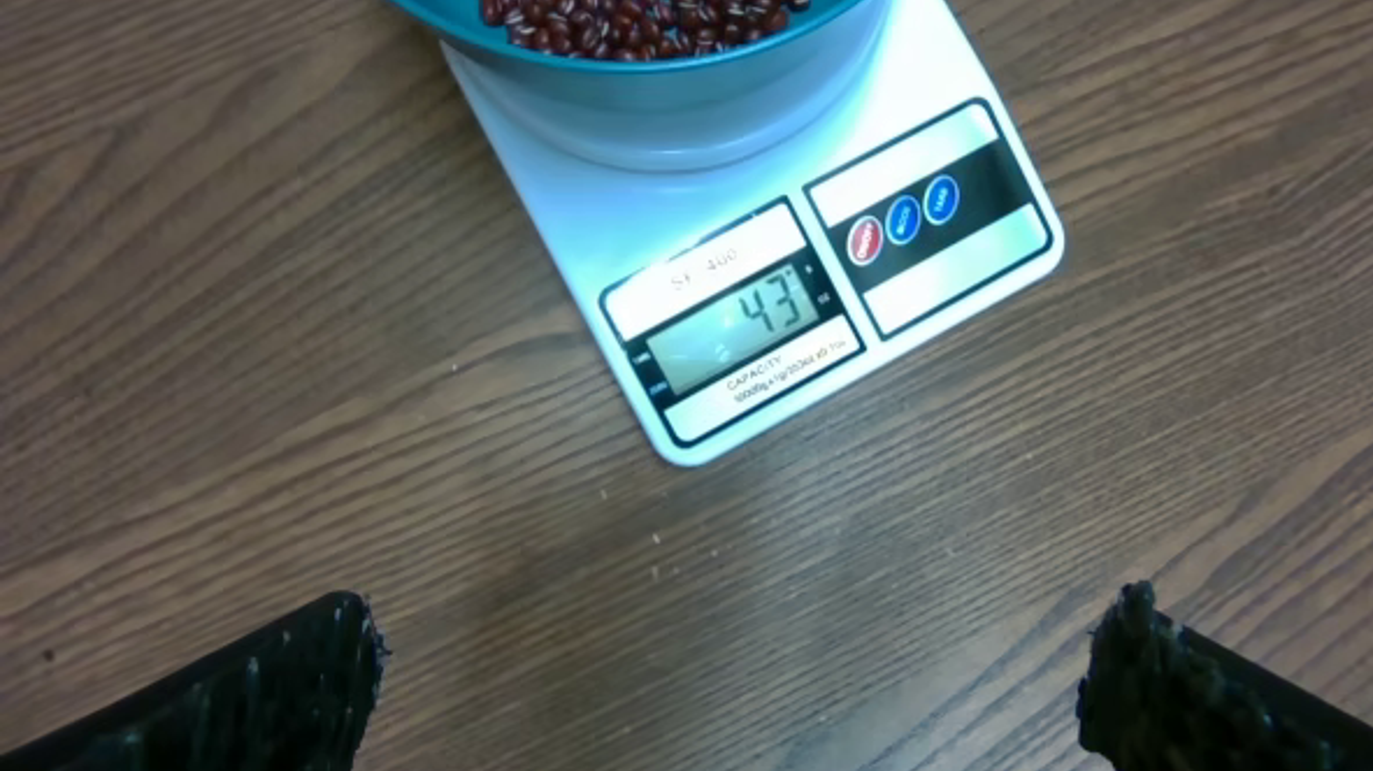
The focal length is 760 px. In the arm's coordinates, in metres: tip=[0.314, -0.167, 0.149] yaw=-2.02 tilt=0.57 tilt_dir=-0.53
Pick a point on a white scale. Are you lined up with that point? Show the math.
White scale: at (781, 228)
Going straight down, the gripper lands at: (718, 528)
Gap right in the image ≈ 0.018 m
Gap up in the image ≈ 0.094 m
Image right, in the arm's axes = (cos(yaw), sin(yaw)) = (cos(-2.02), sin(-2.02)) = (-0.434, -0.901)
Image up, in the arm's axes = (-sin(yaw), cos(yaw)) = (0.901, -0.434)
Move = gap right × image right + gap up × image up = 0.018 × (-0.434, -0.901) + 0.094 × (0.901, -0.434) = (0.077, -0.057) m
Goal = tip + move = (0.314, -0.167) + (0.077, -0.057) = (0.391, -0.224) m
Length of the move = √(0.077² + (-0.057)²) = 0.096 m
Lined up (within 0.02 m)? 0.096 ≥ 0.02, so no
